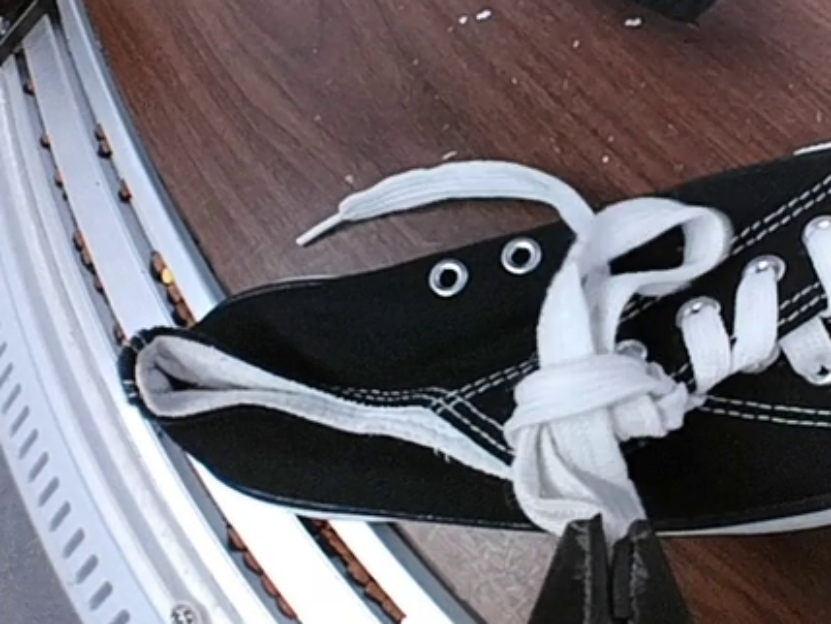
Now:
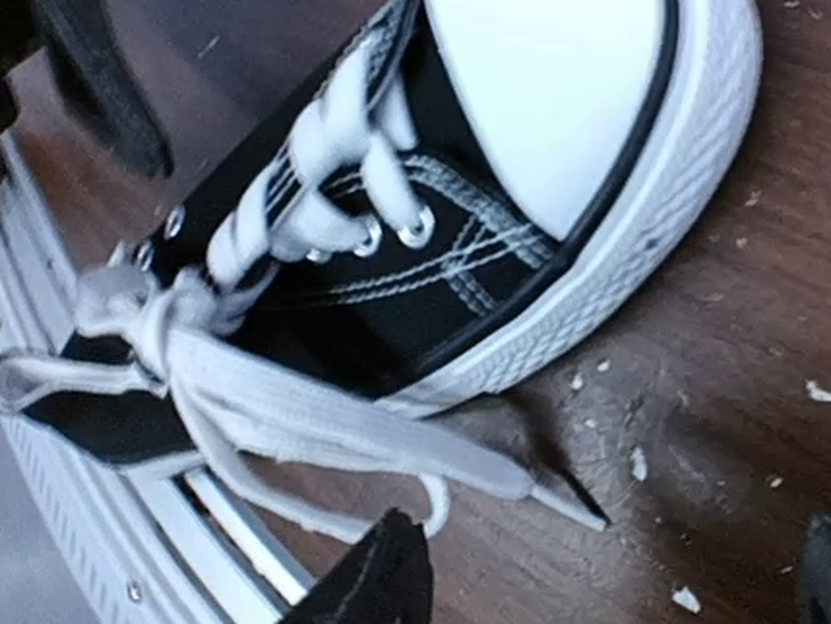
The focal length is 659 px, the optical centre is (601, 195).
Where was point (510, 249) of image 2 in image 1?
out of view
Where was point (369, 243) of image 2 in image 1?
[825, 373]
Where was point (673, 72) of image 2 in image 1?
out of view
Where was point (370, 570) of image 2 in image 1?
on the gripper
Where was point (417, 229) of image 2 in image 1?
out of view
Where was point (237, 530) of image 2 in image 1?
[397, 593]
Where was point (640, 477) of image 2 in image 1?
out of view
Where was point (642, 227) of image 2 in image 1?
out of view
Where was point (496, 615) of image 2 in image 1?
out of view
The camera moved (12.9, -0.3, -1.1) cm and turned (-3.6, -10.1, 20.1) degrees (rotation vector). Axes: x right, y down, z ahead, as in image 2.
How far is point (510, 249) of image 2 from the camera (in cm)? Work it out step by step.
In image 1: out of view, so can't triangulate
Estimated depth: about 11.9 cm
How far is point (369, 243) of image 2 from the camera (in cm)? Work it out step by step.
In image 1: (825, 373)
Lens distortion: too large to triangulate
Estimated depth: about 13.4 cm
